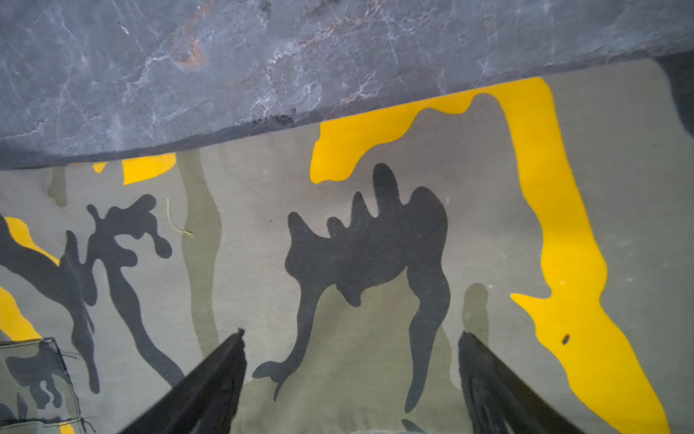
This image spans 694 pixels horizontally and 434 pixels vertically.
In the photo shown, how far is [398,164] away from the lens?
138 millimetres

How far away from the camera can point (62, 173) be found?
18.0 cm

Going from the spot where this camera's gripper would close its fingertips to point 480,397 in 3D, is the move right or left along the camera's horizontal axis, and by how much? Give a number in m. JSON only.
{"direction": "right", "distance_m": 0.042}

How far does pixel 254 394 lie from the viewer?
0.188 meters

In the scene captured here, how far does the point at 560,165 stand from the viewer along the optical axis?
0.125 metres

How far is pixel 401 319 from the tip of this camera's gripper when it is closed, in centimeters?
7.2

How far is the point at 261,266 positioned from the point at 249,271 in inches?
0.42

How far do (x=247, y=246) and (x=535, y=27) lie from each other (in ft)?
0.643

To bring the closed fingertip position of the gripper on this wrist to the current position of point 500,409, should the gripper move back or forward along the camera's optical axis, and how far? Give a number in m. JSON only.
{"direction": "back", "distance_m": 0.030}

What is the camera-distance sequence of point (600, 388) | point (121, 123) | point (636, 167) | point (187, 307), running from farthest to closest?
point (187, 307)
point (121, 123)
point (600, 388)
point (636, 167)

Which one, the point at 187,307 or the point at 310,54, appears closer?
the point at 310,54

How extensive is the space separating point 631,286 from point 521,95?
0.113 meters

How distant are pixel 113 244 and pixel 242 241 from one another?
0.108m

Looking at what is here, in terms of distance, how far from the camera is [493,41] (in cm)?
12.0

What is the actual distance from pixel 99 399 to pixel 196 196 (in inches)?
8.59

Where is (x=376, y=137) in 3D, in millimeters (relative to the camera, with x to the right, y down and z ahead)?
(15, -38, 137)

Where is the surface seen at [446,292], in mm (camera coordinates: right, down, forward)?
(58, 47, 147)

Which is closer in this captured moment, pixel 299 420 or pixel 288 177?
pixel 288 177

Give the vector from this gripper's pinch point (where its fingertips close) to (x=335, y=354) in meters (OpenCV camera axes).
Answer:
(-0.009, 0.044, 0.074)

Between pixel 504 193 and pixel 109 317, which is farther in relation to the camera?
pixel 109 317

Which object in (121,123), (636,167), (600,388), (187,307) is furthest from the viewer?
(187,307)

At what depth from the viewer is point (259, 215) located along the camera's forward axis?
159 mm

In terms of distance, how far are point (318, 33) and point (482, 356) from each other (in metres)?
0.155

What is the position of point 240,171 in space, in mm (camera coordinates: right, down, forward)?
(-70, -23, 155)

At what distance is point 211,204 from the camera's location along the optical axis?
0.535 ft

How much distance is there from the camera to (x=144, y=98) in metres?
0.157

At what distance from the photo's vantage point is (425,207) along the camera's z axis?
140 mm
